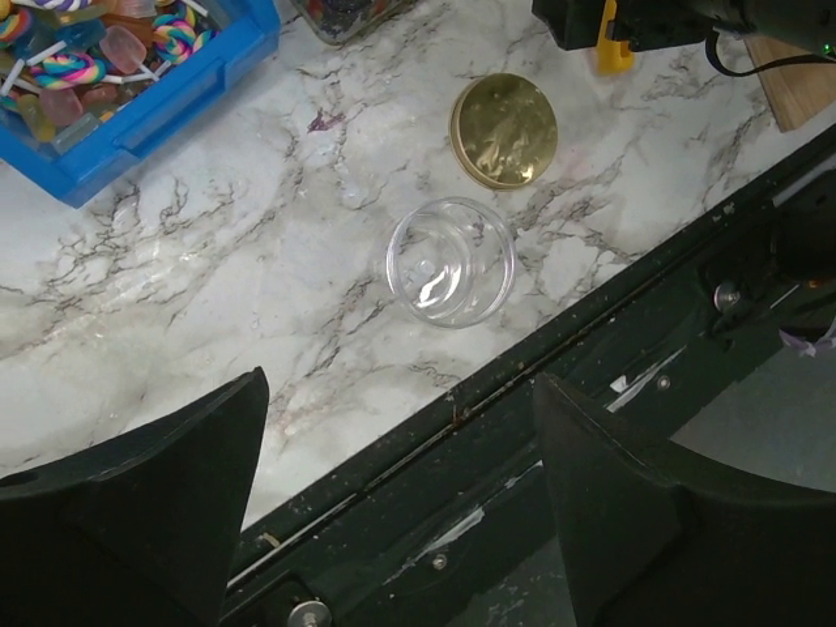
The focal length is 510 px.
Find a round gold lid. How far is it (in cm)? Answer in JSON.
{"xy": [506, 131], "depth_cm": 37.5}
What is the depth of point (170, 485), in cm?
9.1
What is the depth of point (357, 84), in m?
0.35
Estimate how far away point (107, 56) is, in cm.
27.1
